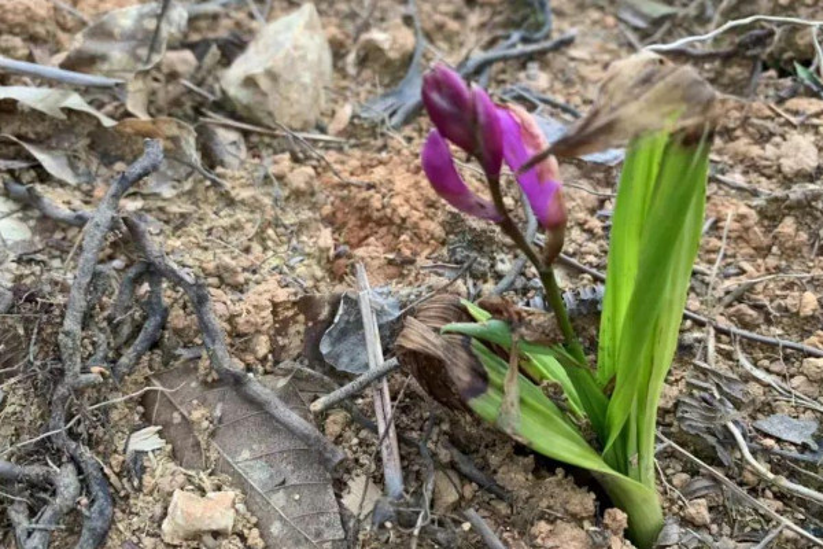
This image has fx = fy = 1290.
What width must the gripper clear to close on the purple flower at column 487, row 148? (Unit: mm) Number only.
32
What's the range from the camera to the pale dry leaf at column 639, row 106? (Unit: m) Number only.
0.324
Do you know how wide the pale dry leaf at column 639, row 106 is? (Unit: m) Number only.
0.020
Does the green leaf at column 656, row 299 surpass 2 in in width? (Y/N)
N
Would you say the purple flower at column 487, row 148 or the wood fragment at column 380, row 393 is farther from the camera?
wood fragment
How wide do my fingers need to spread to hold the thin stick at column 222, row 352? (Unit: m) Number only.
0.007
